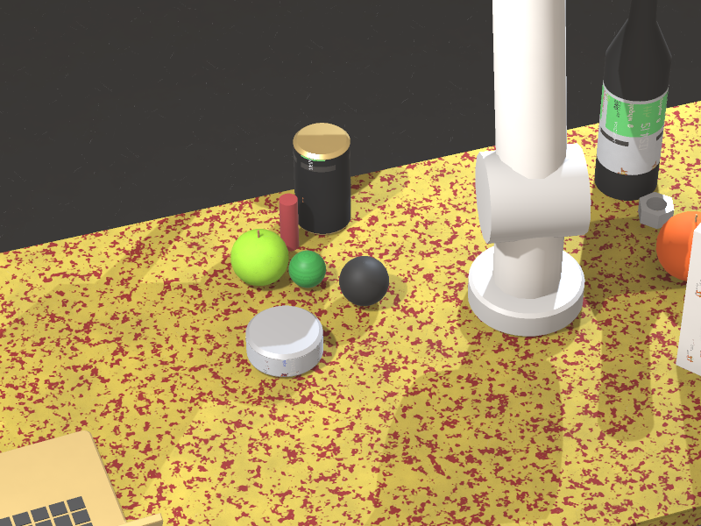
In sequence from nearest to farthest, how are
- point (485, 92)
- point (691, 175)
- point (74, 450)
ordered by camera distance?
point (74, 450), point (691, 175), point (485, 92)

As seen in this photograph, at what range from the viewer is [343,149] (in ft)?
7.89

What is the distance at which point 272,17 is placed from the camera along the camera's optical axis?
173.13 inches

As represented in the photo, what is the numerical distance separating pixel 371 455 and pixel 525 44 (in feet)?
1.51

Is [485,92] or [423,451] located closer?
[423,451]

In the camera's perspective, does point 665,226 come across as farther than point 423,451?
Yes

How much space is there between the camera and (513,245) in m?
2.29

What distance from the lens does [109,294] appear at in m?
2.40

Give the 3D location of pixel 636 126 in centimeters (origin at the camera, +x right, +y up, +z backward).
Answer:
(33.3, 15.8, -244.2)

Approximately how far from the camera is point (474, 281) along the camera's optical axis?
93.01 inches

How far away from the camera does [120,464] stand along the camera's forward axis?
2209 millimetres

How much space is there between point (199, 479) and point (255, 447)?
0.07 metres

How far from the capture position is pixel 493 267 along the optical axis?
235.9cm

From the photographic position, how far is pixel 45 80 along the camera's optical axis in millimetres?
4244

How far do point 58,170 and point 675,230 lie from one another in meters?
1.91

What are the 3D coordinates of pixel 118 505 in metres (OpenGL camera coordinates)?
(-0.237, -0.248, -2.151)

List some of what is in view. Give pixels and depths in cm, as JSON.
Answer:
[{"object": "nut", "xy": [654, 209], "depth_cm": 250.5}, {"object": "cylinder", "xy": [289, 221], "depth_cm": 242.5}]

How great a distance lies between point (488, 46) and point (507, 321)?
80.73 inches
